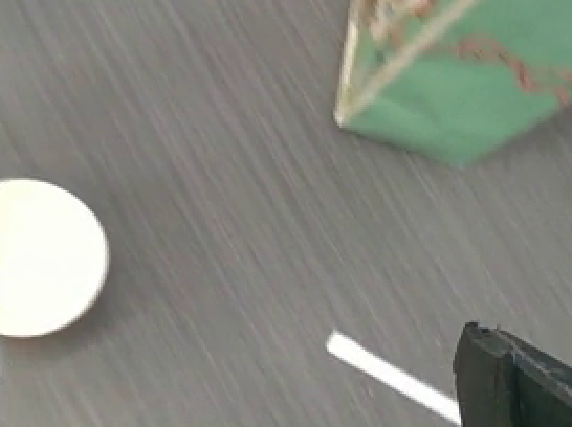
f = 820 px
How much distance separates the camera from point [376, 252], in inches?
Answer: Approximately 23.5 in.
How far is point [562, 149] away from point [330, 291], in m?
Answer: ~0.242 m
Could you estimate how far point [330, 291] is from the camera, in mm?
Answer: The depth is 574 mm.
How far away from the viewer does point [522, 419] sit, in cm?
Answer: 12.5 cm.
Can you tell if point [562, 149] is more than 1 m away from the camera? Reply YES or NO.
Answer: NO
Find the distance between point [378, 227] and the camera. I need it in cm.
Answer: Approximately 60.3 cm.
